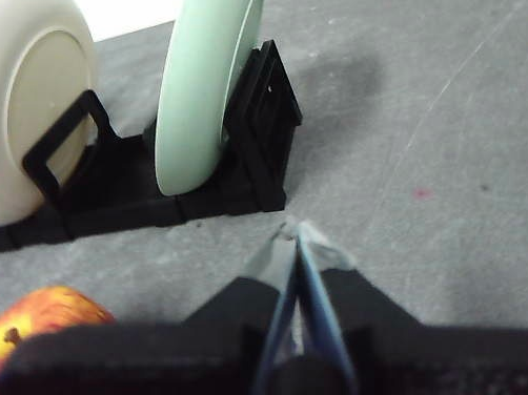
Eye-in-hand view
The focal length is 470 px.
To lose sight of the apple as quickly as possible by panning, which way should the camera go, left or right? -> right
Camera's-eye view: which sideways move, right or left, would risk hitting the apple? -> left
